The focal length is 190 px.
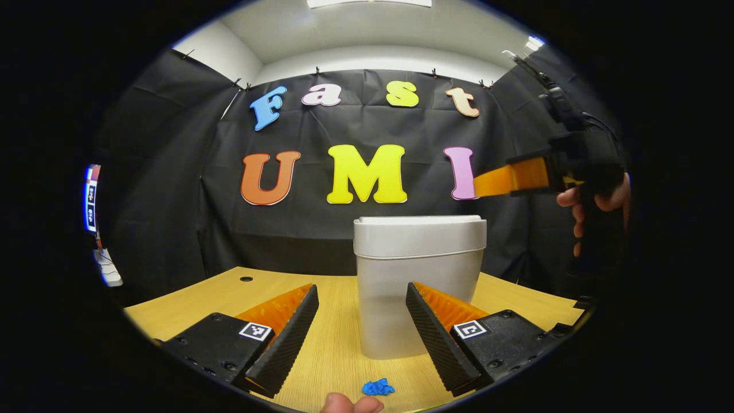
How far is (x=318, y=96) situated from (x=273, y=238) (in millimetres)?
790

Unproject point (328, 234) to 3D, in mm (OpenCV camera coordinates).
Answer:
(-139, 100, 680)

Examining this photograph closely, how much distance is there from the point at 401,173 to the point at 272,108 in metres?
0.75

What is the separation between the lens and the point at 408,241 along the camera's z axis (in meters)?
0.18

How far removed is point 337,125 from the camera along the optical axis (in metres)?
0.72

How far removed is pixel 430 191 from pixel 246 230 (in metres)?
0.79

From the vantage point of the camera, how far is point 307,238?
2.204 ft

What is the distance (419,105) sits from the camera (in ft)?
2.46

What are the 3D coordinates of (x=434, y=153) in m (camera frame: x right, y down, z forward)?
(0.306, -0.291, 0.730)

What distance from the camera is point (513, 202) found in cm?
64.3

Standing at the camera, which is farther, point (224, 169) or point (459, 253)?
point (224, 169)

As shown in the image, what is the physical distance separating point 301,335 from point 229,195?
2.672 ft

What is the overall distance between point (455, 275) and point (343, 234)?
1.738 ft

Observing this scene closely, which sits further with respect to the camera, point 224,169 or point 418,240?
point 224,169

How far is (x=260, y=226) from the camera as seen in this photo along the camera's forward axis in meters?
0.66

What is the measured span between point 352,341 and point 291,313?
28.2 centimetres

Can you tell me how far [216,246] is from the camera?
2.064 feet

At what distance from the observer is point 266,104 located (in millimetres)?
700

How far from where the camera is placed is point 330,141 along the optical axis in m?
0.72

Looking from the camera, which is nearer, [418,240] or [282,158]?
[418,240]

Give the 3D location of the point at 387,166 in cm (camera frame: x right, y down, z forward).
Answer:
(9.4, -21.1, 72.2)
